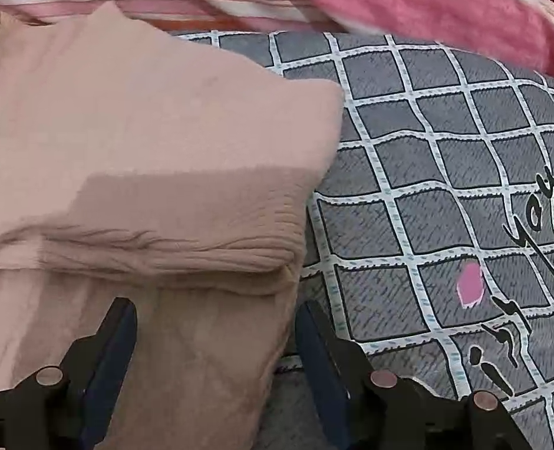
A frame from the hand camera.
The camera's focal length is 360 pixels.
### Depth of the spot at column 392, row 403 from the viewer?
7.2 cm from the camera.

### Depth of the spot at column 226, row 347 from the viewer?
11.1 cm from the camera.

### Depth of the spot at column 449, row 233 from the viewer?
16.4 cm from the camera.

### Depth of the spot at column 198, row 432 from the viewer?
9.2 cm from the camera.

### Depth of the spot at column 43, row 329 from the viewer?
10.4 cm from the camera.

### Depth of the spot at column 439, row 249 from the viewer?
15.7 cm from the camera.

